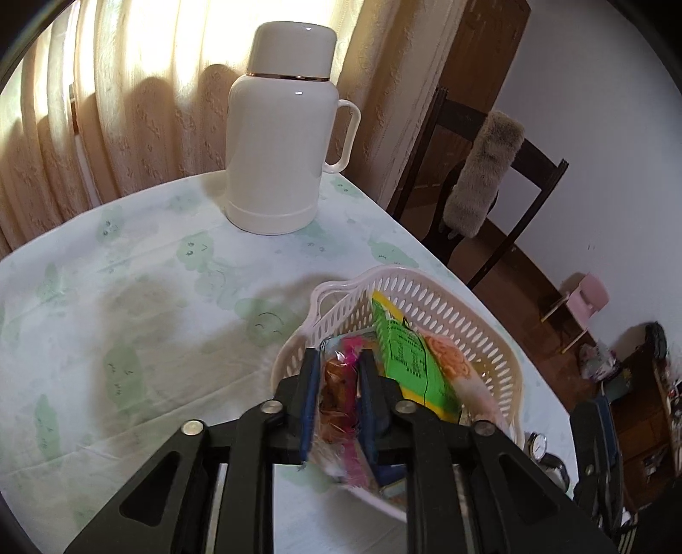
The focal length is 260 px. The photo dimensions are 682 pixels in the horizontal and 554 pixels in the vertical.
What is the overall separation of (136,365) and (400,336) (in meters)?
0.218

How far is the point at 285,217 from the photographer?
295 mm

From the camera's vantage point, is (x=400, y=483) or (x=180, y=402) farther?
(x=180, y=402)

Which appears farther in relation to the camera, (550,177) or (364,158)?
(364,158)

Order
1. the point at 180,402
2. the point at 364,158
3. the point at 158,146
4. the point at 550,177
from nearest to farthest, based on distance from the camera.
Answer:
1. the point at 180,402
2. the point at 550,177
3. the point at 158,146
4. the point at 364,158

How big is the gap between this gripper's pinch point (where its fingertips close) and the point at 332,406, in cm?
3.0

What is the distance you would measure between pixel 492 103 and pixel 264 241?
7.093 feet

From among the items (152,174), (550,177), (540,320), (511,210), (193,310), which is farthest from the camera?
(511,210)

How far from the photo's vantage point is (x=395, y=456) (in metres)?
0.067

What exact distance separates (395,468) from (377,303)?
0.112 metres

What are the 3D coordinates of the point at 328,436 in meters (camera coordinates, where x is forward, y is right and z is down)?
(0.100, -0.005, 0.063)

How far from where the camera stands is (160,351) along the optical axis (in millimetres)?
186

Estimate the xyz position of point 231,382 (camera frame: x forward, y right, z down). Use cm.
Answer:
(19.0, -8.7, 7.5)

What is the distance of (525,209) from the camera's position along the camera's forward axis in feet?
5.278

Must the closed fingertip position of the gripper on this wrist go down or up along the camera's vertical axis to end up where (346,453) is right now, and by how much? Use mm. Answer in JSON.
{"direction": "down", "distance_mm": 38}

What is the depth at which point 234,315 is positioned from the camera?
0.228 metres

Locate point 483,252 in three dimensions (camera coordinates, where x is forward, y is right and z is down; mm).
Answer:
(1882, 1160, -297)

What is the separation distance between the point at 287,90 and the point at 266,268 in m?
0.183

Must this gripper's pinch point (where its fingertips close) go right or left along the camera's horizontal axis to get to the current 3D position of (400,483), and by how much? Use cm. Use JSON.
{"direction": "right", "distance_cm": 3.5}

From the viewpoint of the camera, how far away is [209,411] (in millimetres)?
170

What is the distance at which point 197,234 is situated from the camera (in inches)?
10.95

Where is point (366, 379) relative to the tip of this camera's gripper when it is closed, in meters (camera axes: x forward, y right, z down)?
(-0.033, 0.010, 0.000)

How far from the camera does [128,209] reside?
259 mm

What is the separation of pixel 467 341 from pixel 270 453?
0.197 m

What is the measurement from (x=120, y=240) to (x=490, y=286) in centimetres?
189.3

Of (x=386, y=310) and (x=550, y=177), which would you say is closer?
(x=386, y=310)

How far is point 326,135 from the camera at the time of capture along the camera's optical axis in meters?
0.250
